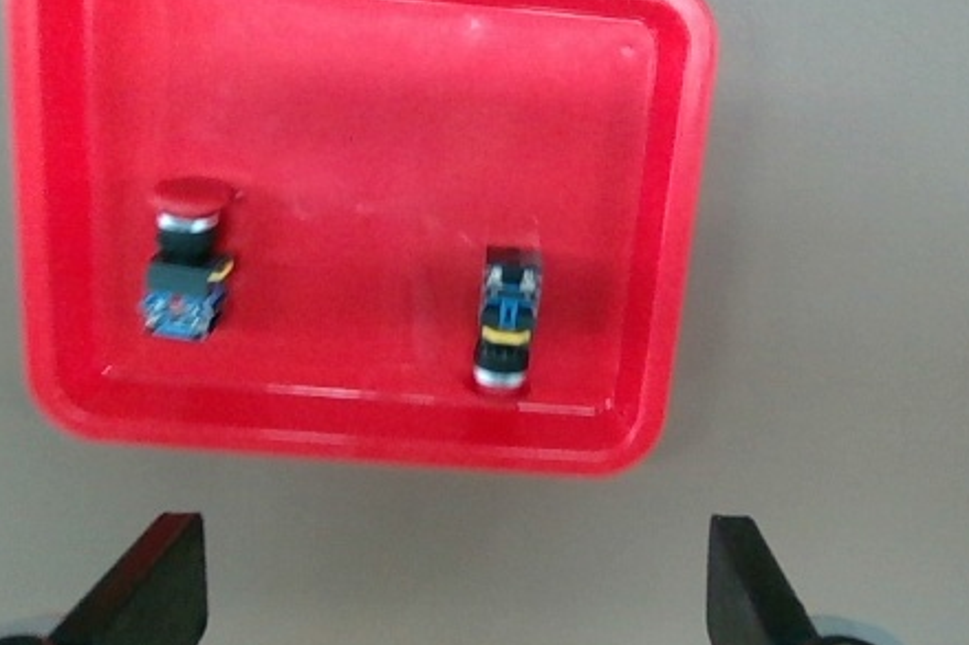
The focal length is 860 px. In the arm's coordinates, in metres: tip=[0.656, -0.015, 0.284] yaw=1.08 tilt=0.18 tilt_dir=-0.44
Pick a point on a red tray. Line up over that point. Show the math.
Red tray: pixel (406, 108)
Where the gripper would land: (487, 182)
Offset right in the picture ~ -0.040 m
Offset up in the picture ~ 0.039 m
Picture right, in the arm's axes = (cos(yaw), sin(yaw)) = (cos(1.08), sin(1.08)) = (0.471, 0.882)
Picture up, in the arm's axes = (-sin(yaw), cos(yaw)) = (-0.882, 0.471)
Move = offset right * picture right + offset up * picture up = -0.040 * (0.471, 0.882) + 0.039 * (-0.882, 0.471) = (-0.053, -0.017) m
Target = tip + move = (0.656, -0.015) + (-0.053, -0.017) = (0.603, -0.032) m
Distance to move = sqrt((-0.053)**2 + (-0.017)**2) = 0.056 m
Lined up already (within 0.02 m)? 0.056 >= 0.02, so no
